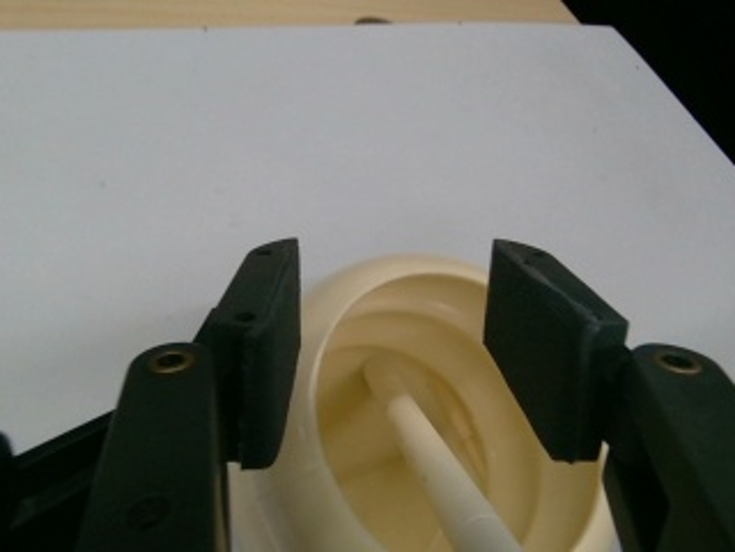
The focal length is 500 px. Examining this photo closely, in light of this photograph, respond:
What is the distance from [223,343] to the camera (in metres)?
0.076

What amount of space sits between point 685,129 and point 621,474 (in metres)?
0.453

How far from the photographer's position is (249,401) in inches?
3.06

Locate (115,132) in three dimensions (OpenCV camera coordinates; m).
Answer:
(-0.129, -0.073, 0.252)

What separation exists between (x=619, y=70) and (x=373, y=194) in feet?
1.001

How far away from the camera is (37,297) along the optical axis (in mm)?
201

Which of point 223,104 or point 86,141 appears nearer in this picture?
point 86,141

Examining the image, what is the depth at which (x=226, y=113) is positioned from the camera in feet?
0.921

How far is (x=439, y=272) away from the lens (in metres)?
0.145

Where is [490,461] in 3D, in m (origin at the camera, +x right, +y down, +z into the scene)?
(0.046, 0.070, 0.189)

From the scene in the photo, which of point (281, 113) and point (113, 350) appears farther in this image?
point (281, 113)

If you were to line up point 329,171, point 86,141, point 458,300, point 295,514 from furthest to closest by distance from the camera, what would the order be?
point 329,171 > point 86,141 > point 458,300 > point 295,514

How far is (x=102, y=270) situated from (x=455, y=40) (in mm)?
312

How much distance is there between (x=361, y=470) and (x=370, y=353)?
0.164 ft

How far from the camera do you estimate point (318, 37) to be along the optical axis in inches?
13.34

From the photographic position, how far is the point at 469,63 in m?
0.379

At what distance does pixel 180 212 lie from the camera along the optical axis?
241mm

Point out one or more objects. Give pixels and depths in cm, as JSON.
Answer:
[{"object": "pen", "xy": [437, 472], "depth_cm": 13.0}]
